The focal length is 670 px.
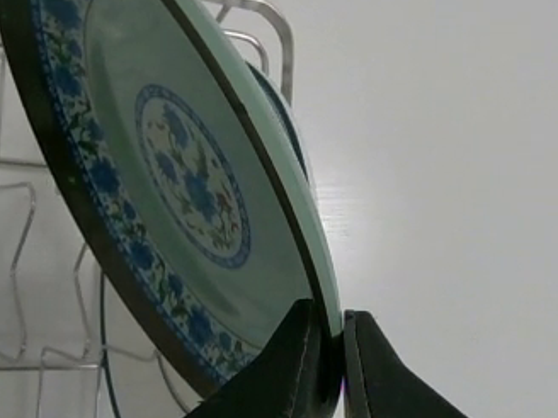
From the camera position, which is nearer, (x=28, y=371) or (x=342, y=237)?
(x=28, y=371)

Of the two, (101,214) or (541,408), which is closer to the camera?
(101,214)

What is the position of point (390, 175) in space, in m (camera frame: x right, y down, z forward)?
(0.080, -0.023, 0.473)

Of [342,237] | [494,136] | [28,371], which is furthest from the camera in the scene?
[494,136]

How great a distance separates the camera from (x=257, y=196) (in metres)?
0.18

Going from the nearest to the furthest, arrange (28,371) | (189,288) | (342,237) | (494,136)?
(189,288) → (28,371) → (342,237) → (494,136)

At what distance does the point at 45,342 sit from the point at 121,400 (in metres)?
0.06

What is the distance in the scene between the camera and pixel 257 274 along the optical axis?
19.3 centimetres

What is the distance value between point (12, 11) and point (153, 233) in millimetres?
80

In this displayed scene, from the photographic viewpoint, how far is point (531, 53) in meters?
0.53

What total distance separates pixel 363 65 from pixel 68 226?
22.4cm

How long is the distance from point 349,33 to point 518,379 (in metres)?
0.29

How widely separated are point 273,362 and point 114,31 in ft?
0.40

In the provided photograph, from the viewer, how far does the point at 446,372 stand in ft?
1.57

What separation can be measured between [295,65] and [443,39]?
0.12m

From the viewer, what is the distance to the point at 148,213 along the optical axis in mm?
225

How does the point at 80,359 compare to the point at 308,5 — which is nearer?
the point at 80,359

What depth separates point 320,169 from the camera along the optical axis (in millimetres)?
454

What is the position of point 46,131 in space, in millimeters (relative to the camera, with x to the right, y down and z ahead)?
(-77, -26, 232)

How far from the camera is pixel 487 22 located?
510 millimetres

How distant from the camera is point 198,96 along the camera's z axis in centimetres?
17.7

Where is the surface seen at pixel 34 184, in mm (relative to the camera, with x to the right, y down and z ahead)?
(-137, -14, 392)

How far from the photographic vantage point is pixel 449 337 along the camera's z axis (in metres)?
0.48
